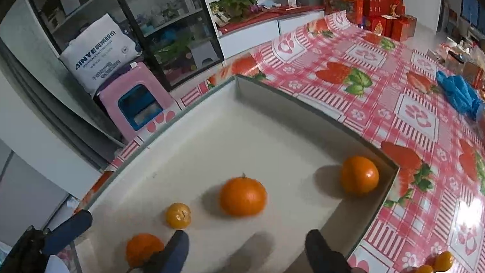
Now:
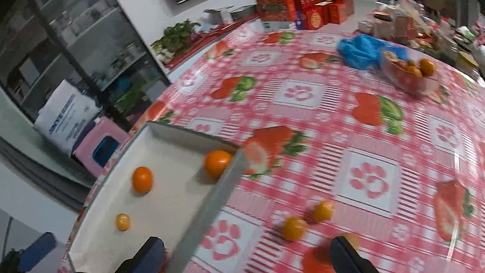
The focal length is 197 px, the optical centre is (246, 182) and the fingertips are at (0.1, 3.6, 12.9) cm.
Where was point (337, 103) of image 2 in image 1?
[449, 143]
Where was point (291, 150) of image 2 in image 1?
[421, 182]
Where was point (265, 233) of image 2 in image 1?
out of view
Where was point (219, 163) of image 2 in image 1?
[365, 176]
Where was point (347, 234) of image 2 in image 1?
out of view
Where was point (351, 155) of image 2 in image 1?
[459, 206]
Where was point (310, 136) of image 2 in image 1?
[434, 173]
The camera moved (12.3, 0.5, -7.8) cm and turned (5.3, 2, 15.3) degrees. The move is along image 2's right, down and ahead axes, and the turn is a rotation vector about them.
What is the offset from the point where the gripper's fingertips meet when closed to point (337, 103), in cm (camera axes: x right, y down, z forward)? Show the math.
Match in image 1: (449, 143)
Lens distortion: too large to triangulate
Estimated depth ≈ 25.3 cm
Right of the camera ≈ 13.6 cm
Down from the camera ≈ -11.9 cm
From the fingertips = (right, down, depth) − fingertips = (13.6, -11.9, 25.3) − (0.1, 3.6, 12.9) = (13.5, -15.5, 12.4) cm
If I closed now, would that point be between the fingertips? no
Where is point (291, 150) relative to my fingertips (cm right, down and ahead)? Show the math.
Match in image 1: (421, 182)
Lens distortion: too large to triangulate
Estimated depth ≈ 23.6 cm
Right of the camera ≈ 5.6 cm
Down from the camera ≈ -4.0 cm
From the fingertips = (right, down, depth) − fingertips = (5.6, -4.0, 23.6) − (0.1, 3.6, 12.9) = (5.5, -7.6, 10.7) cm
If I closed now, would that point be between the fingertips? no
